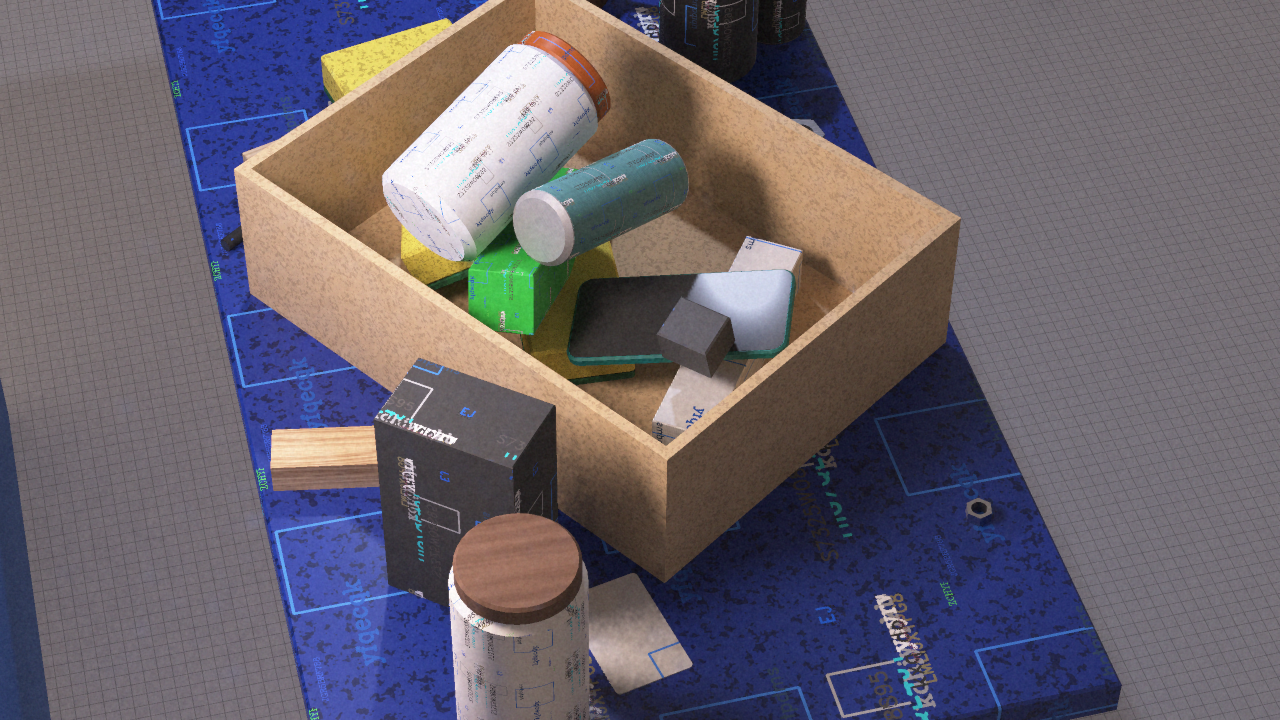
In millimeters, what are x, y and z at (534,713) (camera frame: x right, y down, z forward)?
(-63, 213, 1677)

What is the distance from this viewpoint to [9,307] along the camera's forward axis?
3.228 meters

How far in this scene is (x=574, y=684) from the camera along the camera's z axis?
1682 mm

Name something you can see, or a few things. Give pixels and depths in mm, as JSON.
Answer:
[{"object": "nut", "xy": [980, 507], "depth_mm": 1865}]

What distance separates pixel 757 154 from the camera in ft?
6.550

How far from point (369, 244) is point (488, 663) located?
0.485 metres

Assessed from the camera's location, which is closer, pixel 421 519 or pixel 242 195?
pixel 421 519

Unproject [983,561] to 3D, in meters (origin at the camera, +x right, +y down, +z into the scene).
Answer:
(0.226, 0.133, 1.837)

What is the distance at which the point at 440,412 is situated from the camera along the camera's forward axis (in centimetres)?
170.7

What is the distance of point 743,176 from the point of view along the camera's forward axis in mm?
2022

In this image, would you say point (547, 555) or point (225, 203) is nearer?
point (547, 555)

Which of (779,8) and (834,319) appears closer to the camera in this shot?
(834,319)

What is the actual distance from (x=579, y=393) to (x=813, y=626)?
214 millimetres

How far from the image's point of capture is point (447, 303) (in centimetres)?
183.1

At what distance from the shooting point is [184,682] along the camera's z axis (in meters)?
2.852

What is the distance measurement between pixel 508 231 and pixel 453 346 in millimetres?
117

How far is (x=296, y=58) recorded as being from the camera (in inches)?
86.22

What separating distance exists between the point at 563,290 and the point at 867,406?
227mm
